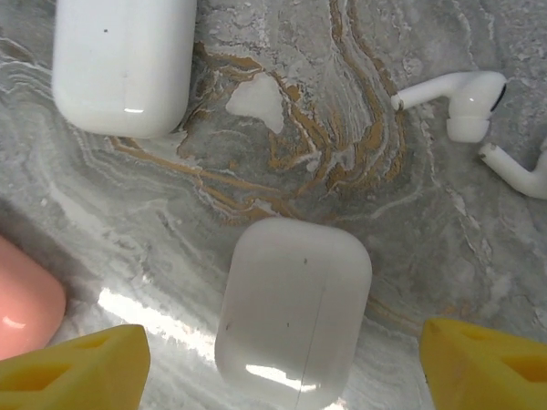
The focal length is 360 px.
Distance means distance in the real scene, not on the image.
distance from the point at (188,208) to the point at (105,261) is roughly 3.8 centimetres
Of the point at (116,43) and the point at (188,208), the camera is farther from the point at (188,208).
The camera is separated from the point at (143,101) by 11.1 centimetres.
